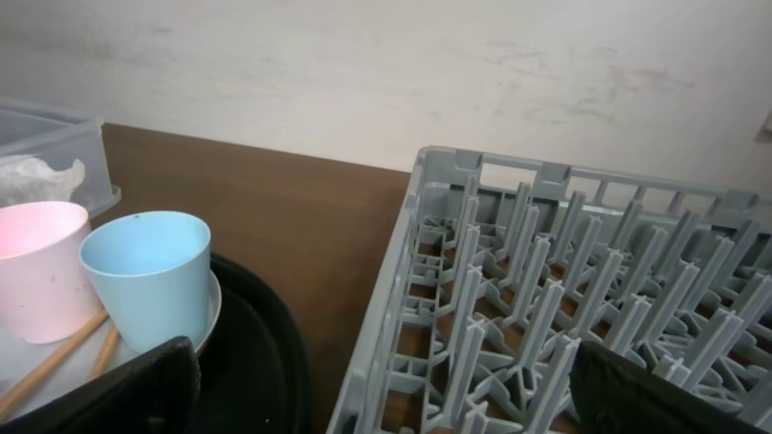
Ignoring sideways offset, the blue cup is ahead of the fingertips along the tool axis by 19.2 cm.
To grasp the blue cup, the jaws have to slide left.
